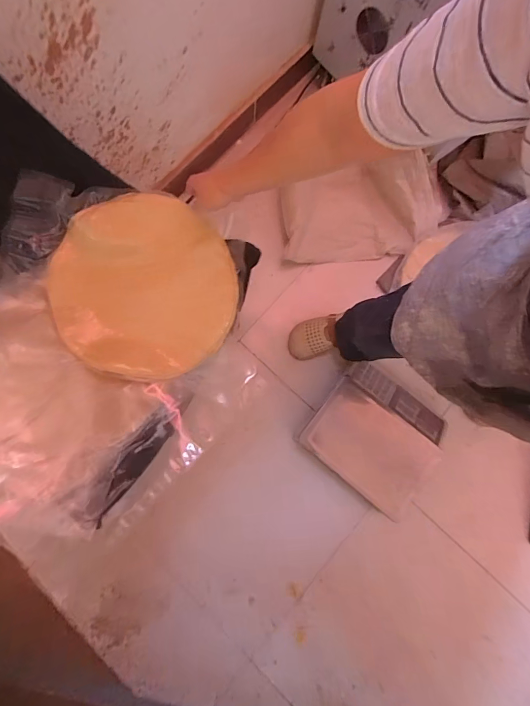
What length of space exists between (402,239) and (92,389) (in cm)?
100.2

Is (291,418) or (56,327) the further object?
(291,418)

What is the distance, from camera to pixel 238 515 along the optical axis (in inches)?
43.56

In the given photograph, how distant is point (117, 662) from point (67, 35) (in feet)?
4.743

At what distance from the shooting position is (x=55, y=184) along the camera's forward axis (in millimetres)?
588

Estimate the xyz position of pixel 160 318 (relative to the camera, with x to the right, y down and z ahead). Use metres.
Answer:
(-0.214, -0.079, 0.722)

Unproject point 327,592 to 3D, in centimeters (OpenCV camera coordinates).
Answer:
(17.9, 70.5, 127.6)

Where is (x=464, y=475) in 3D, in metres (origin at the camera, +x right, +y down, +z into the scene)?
(0.548, 0.320, 1.145)

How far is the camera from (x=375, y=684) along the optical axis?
1199mm

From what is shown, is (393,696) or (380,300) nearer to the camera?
(380,300)

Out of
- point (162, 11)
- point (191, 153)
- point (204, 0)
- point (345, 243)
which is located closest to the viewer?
point (162, 11)

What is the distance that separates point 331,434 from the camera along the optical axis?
1.080m

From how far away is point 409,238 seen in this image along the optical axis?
1171 millimetres

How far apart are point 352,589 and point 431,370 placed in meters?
0.880

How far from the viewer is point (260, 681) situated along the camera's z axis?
116.4cm

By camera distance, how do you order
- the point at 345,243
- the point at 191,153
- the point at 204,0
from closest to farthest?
1. the point at 204,0
2. the point at 191,153
3. the point at 345,243

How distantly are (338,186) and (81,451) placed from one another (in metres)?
0.985

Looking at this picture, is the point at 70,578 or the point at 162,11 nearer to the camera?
the point at 162,11

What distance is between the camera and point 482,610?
117.3 cm

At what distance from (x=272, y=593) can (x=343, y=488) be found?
1.146ft

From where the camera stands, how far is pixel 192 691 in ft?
3.615

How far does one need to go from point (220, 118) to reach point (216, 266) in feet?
2.176

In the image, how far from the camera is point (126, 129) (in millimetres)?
761
